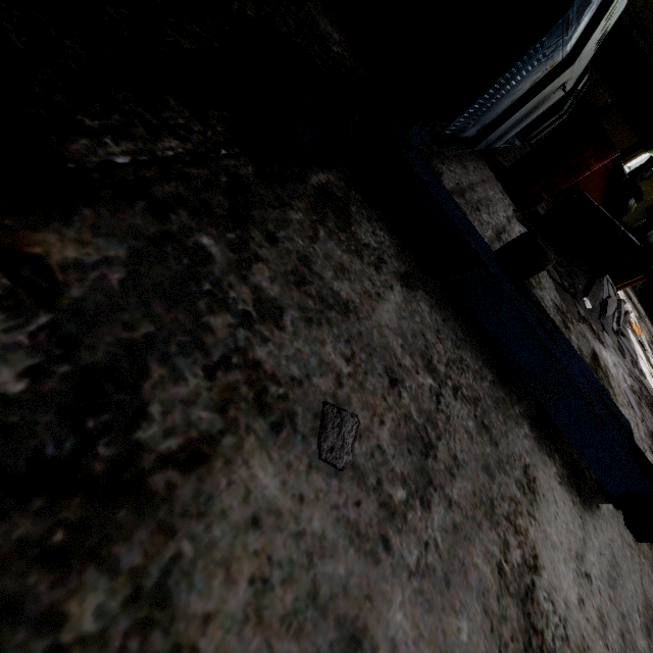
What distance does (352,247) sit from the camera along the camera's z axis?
51.3 inches

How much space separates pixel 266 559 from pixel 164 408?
36 centimetres

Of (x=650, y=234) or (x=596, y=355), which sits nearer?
(x=596, y=355)

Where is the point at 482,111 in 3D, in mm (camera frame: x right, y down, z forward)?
(1360, -1877, 2854)

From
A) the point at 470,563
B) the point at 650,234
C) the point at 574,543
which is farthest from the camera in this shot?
the point at 650,234

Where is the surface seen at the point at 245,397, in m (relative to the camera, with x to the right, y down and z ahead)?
(-0.19, 0.16, 0.75)

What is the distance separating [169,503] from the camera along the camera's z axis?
1.89 ft

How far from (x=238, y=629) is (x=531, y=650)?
0.99 m

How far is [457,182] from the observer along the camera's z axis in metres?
2.75

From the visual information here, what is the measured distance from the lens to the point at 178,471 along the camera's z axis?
1.98 ft

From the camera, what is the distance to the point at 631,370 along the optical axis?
13.9ft

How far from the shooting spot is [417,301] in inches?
57.1

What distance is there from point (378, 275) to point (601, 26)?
3.97m

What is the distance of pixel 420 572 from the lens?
851 millimetres

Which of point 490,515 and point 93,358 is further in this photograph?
point 490,515

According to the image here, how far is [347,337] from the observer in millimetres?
1058

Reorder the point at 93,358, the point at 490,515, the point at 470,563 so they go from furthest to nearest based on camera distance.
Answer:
the point at 490,515, the point at 470,563, the point at 93,358

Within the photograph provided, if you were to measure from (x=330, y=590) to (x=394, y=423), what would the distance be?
47 centimetres

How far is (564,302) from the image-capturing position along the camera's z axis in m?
3.42

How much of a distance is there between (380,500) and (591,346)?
11.8ft

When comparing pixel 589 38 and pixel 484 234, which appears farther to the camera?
pixel 589 38

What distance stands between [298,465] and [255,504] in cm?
13

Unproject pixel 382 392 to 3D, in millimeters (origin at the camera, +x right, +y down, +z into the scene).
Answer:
(179, 212, 1051)
